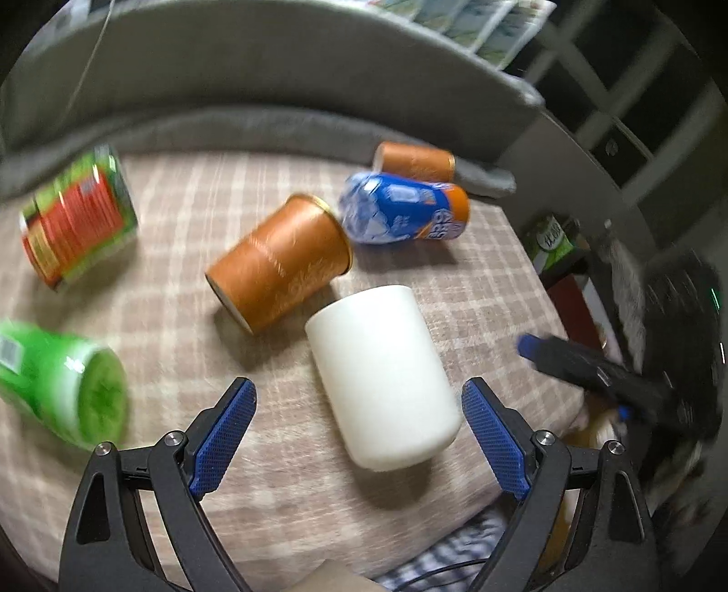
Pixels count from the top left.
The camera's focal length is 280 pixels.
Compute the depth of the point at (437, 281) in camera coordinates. 28.3 cm
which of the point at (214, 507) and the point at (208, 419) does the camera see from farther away the point at (214, 507)
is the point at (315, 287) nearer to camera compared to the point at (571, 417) yes
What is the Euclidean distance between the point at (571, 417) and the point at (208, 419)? 40.0 cm
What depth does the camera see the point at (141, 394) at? 13.9 cm
